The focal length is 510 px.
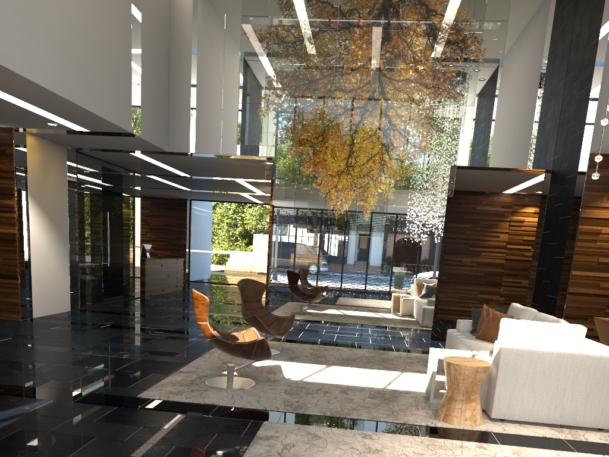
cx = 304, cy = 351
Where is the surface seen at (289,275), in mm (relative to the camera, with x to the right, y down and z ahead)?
(-257, -1284, 8675)

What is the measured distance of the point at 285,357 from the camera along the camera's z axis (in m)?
6.43

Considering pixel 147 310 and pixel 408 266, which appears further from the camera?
pixel 147 310

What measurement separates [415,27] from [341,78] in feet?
3.80

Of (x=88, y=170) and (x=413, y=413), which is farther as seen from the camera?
(x=88, y=170)

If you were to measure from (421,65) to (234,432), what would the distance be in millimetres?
5946

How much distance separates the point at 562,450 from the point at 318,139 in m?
5.43

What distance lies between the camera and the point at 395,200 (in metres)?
8.25

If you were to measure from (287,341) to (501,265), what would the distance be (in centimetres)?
590

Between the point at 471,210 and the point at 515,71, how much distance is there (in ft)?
11.3

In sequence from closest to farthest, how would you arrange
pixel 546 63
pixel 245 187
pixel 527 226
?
pixel 546 63 < pixel 527 226 < pixel 245 187

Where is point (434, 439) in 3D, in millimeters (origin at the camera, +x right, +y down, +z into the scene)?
(982, 662, 3874)

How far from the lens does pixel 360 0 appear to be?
22.8 ft

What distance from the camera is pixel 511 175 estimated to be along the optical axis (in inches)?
338

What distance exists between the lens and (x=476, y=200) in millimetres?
10858

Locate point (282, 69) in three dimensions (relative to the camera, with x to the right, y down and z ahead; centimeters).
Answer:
(-31, -397, 723)

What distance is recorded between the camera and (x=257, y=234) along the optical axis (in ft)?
58.0

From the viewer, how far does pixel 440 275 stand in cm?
1122

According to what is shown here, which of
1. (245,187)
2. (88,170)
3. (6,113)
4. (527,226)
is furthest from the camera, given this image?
(245,187)

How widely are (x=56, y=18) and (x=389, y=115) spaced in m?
4.20

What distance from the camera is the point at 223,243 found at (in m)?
17.9

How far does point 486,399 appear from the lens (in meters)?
4.58

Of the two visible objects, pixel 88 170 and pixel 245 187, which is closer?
pixel 88 170
